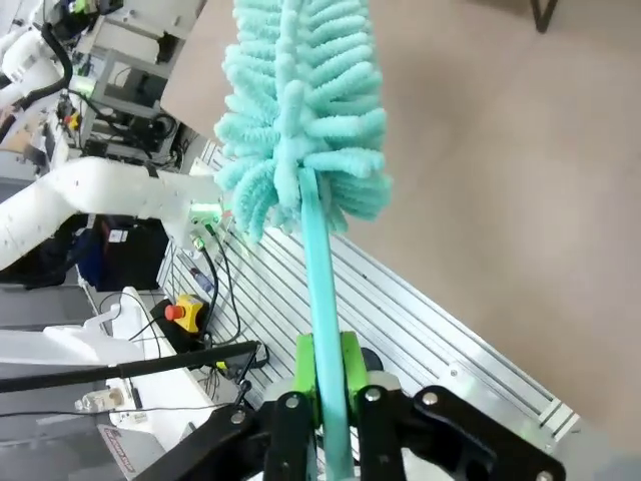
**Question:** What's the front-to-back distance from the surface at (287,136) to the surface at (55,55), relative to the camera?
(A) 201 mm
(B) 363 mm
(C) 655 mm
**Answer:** B

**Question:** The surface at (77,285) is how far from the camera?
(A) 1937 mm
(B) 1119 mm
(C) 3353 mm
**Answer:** C

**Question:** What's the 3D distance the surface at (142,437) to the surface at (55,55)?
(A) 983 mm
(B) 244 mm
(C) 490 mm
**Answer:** A

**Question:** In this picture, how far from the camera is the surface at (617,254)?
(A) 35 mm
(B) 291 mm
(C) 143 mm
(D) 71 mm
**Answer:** B

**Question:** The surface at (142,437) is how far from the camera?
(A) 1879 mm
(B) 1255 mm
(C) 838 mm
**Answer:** C

